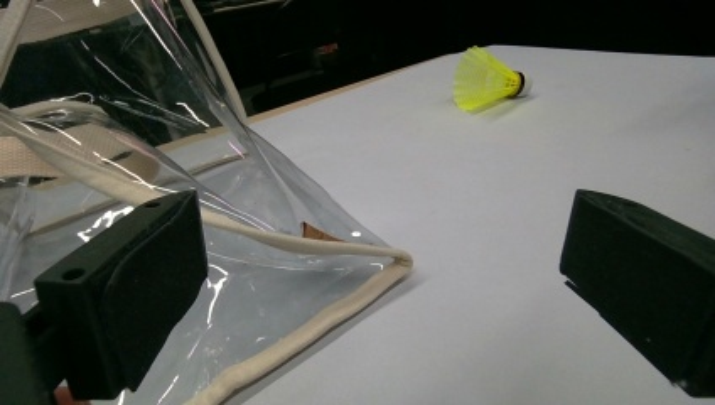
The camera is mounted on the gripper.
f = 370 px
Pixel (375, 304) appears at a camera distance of 0.179 m.
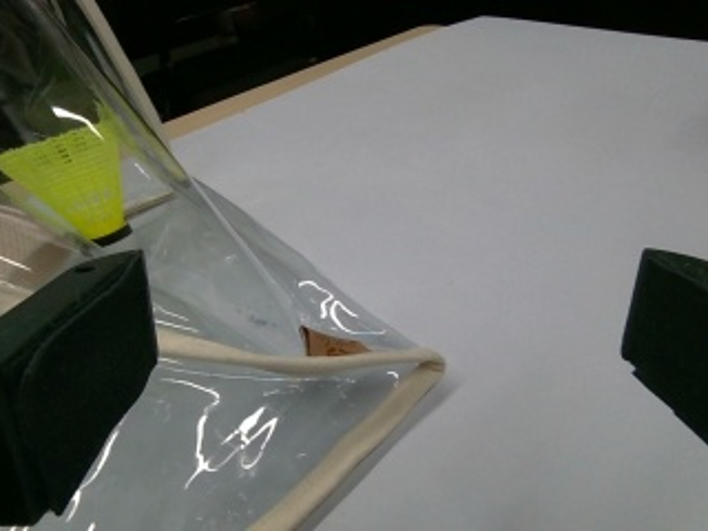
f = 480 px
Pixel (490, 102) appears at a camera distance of 0.425 m.
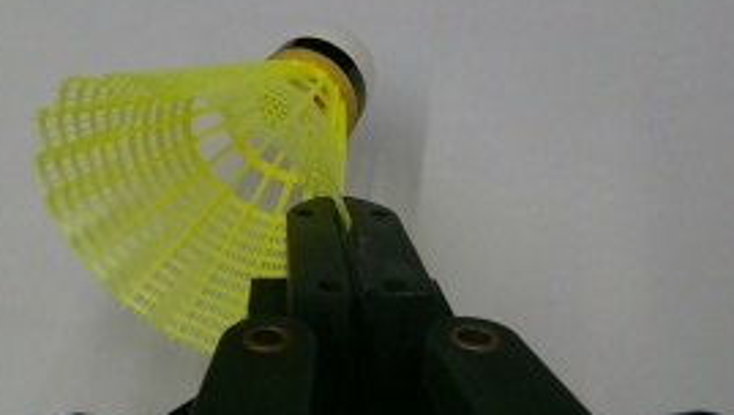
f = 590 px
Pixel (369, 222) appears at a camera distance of 0.103 m.
